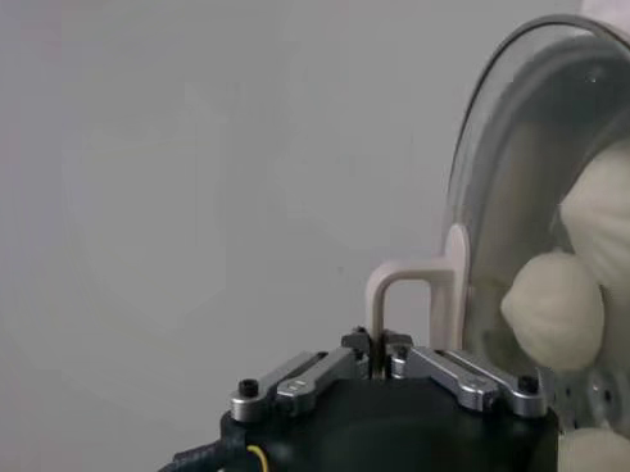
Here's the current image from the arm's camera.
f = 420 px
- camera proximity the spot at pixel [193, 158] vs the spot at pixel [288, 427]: The spot at pixel [288, 427].
